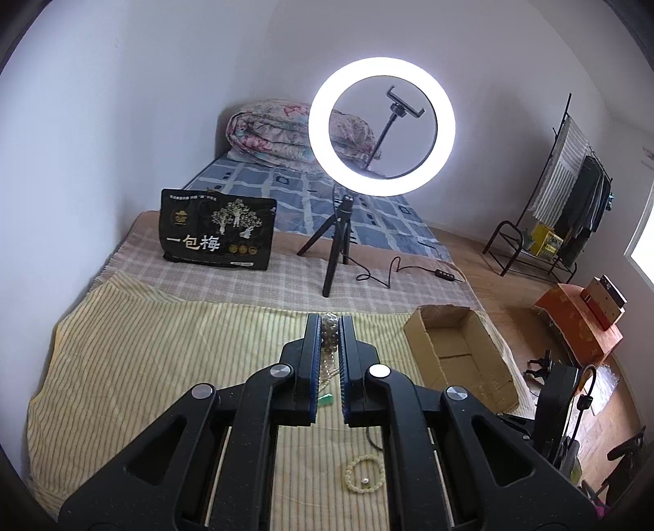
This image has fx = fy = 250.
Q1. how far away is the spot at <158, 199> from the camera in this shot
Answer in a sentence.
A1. In this image, the depth of the spot at <158, 199> is roughly 23.6 inches.

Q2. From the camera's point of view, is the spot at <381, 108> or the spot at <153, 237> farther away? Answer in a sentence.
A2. From the camera's viewpoint, the farther of the spot at <153, 237> and the spot at <381, 108> is the spot at <381, 108>.

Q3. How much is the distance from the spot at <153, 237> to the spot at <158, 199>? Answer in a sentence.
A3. distance from the spot at <153, 237> to the spot at <158, 199> is roughly 7.5 inches

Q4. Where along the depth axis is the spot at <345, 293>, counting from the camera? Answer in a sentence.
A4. In camera coordinates, the spot at <345, 293> has a depth of 21.1 inches.

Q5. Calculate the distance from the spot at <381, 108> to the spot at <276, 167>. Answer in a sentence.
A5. The Euclidean distance from the spot at <381, 108> to the spot at <276, 167> measures 33.9 inches.

